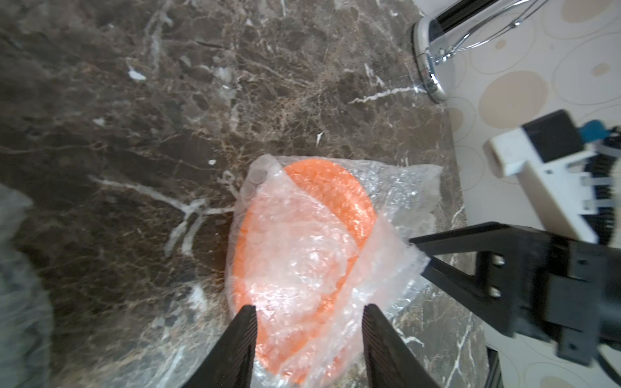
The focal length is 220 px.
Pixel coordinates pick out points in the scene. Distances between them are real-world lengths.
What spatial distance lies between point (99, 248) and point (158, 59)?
4.01 inches

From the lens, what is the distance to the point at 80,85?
0.343ft

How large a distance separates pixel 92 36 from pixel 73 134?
49mm

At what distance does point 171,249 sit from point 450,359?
16.65 inches

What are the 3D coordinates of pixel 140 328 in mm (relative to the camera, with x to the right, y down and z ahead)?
(-84, 63, 109)

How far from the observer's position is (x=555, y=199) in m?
0.148

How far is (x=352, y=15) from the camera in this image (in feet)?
0.878

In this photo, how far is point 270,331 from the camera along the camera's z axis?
134 millimetres

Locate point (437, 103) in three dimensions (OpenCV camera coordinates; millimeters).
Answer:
(258, -168, 431)

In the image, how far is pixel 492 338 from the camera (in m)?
0.508

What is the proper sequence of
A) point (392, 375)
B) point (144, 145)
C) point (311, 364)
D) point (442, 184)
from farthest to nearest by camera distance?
point (442, 184), point (311, 364), point (144, 145), point (392, 375)

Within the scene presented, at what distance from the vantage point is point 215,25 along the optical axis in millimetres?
152

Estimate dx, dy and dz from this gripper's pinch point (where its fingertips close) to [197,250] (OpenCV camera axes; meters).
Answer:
(-0.066, -0.019, 0.034)

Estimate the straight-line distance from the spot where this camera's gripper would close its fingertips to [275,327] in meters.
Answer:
0.053

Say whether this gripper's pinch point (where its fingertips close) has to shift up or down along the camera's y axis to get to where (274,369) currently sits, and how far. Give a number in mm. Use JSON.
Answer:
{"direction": "down", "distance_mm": 49}

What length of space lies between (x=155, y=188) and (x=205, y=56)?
0.290 ft

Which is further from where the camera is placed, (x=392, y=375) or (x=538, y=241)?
(x=538, y=241)

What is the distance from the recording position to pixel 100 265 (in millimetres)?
102

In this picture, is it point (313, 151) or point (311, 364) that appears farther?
point (313, 151)

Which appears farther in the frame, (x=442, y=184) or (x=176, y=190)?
(x=442, y=184)

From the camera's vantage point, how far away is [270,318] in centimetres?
13.5

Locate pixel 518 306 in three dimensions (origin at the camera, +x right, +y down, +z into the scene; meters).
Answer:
(0.138, 0.069, 0.141)

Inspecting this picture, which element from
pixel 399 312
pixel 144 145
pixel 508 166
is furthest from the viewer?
pixel 399 312

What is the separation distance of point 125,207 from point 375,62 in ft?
1.009

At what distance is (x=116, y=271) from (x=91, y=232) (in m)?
0.020

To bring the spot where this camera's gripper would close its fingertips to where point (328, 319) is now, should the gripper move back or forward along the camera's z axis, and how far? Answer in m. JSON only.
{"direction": "forward", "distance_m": 0.052}

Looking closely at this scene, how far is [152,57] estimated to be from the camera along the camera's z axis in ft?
0.411
